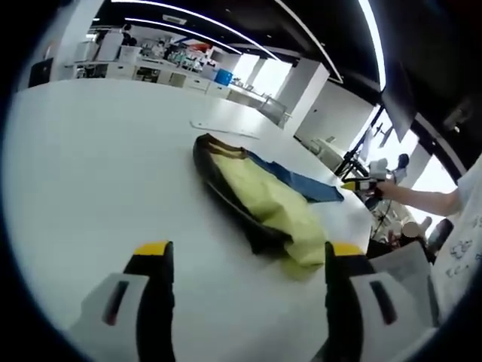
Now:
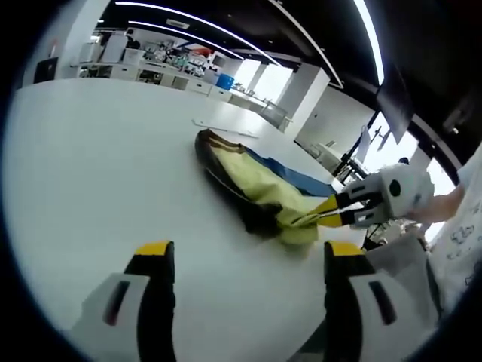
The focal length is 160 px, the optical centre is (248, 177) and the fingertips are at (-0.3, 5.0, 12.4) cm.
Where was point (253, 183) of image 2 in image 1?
[258, 197]
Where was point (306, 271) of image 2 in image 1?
[311, 288]
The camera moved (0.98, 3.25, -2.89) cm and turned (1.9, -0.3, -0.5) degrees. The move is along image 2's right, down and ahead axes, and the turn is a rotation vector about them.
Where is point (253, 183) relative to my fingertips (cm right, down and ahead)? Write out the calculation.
In image 1: (258, 197)
Lens distortion: small
Corrected for the turn = (258, 197) rotated by (-1.9, 0.3, 0.5) degrees = (259, 203)
Parallax in y = 203 - 183 = 20 px
Pixels from centre = 203 - 177 = 26 px
Depth = (focal length · move down - pixels from centre · move ahead) / parallax = (160 · 3.25 - 26 · (-2.89)) / 20 = (520 - (-75.14)) / 20 = 595.14 / 20 = 29.8 cm
Right of the camera = (x - centre x) · depth / focal length = (253 - 248) · 29.8 / 160 = 0.9 cm
Down from the camera = (y - centre y) · depth / focal length = (183 - 177) · 29.8 / 160 = 1.1 cm
Offset = (right, down, depth) - fingertips = (0.9, 1.1, 29.8) - (-0.3, 5.0, 12.4) = (1.2, -3.9, 17.4) cm
Is that point where the fingertips would close? no
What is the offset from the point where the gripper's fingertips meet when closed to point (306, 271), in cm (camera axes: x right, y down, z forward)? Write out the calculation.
In image 1: (311, 288)
Lens distortion: too large to triangulate
Estimated depth ≈ 21.5 cm
Right of the camera ≈ 9.5 cm
Down from the camera ≈ 15.3 cm
Offset = (right, down, depth) - fingertips = (9.5, 15.3, 21.5) - (-0.3, 5.0, 12.4) = (9.8, 10.3, 9.1) cm
Is that point where the fingertips would close? no
